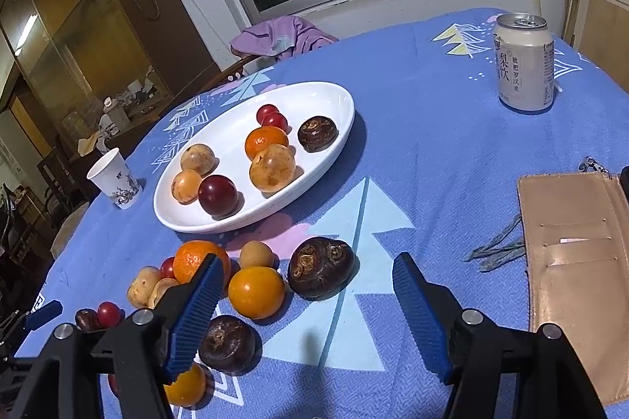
Q1. An arrow drawn on the photo from the pale drink can at 524,44 to the smooth orange fruit at 255,291 points which way horizontally, left or right? Answer in JSON.
A1. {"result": "left"}

Q2. Which way would a fan aimed from the dark brown fruit at 322,262 at the pale drink can at 524,44 push the air, right or left as seen by the camera? Answer in JSON.
A2. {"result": "right"}

Q3. Would the pale drink can at 524,44 have a bigger row number than the dark brown fruit at 322,262 in an image array where row 0 is the top? Answer in JSON.
A3. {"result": "no"}

